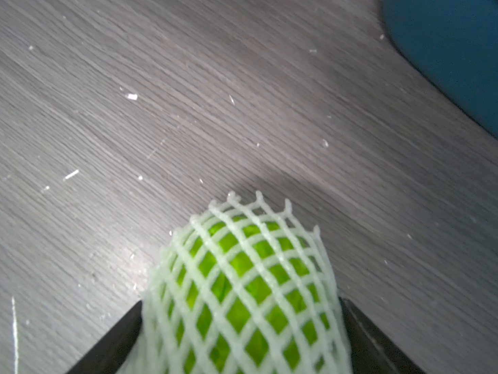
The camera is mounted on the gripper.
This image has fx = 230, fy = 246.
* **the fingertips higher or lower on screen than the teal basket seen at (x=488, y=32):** lower
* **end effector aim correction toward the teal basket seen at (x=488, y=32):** 9.2 cm to the right, 9.5 cm up
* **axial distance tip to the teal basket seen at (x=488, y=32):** 4.0 cm
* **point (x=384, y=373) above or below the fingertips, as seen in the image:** below
